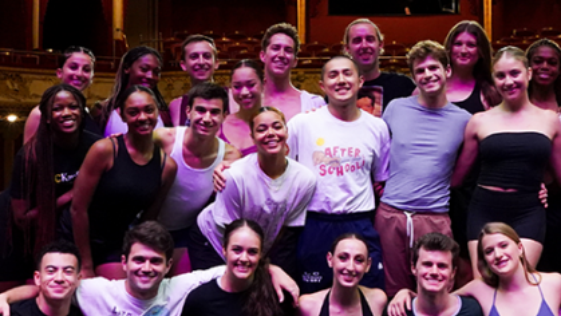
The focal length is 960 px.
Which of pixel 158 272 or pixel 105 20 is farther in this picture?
pixel 105 20

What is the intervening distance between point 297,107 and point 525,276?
4.87 ft

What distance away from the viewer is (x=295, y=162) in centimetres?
392

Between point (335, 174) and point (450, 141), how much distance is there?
498 millimetres

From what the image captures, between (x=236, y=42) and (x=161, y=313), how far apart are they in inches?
575

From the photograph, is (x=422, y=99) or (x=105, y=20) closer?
(x=422, y=99)

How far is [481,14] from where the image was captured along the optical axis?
18.3 m

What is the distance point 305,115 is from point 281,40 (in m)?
0.53

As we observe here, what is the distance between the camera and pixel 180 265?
13.5 feet

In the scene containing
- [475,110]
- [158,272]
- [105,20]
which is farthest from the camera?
[105,20]

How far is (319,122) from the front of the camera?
4.04 m

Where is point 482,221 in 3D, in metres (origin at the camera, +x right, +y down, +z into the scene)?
(0.82, 0.26, 3.85)

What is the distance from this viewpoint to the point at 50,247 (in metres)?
3.56

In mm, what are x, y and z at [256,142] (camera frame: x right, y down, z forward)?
(-90, -61, 3813)

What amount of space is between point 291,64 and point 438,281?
1.53 meters

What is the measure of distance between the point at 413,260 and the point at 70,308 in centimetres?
131

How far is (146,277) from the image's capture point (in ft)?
11.7

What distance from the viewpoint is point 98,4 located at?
19.2 metres

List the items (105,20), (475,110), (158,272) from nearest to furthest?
(158,272) < (475,110) < (105,20)

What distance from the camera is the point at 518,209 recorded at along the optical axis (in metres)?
3.82

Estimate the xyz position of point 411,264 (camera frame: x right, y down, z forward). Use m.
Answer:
(0.54, 0.44, 3.97)

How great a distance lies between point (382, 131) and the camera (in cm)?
403
